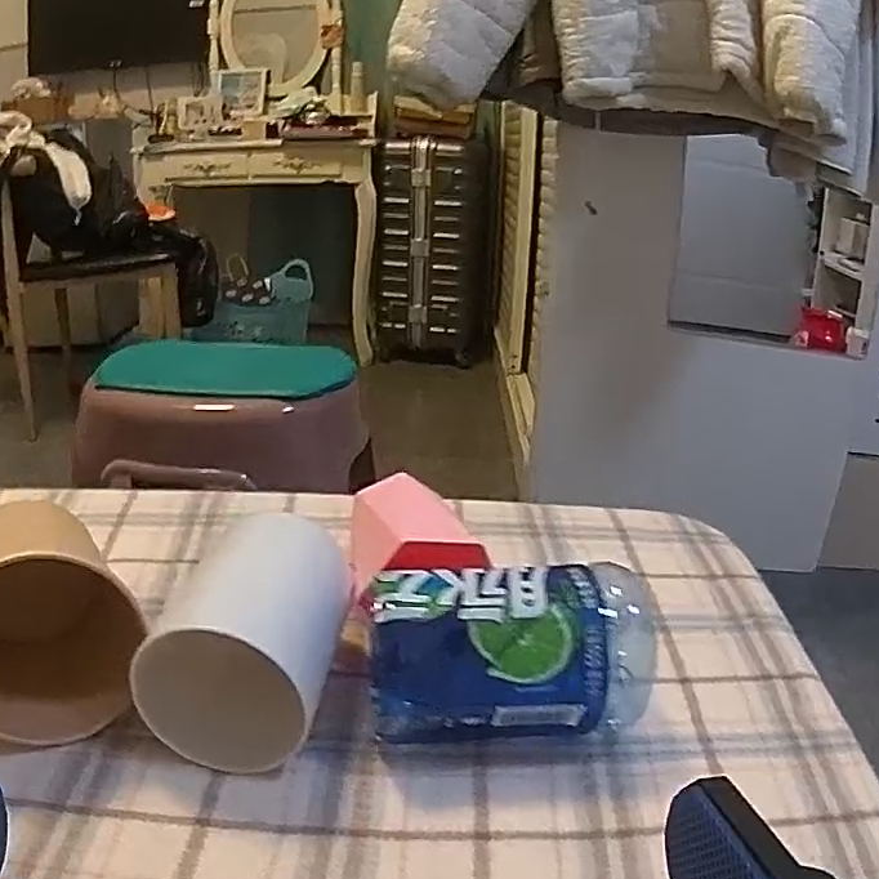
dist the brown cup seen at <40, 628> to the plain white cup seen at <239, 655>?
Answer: Approx. 0.115 meters.
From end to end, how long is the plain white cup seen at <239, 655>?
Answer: Approx. 0.115 meters.
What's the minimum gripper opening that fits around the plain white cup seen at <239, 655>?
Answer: Approx. 0.066 meters.
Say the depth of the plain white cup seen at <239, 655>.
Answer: Approx. 0.284 meters.
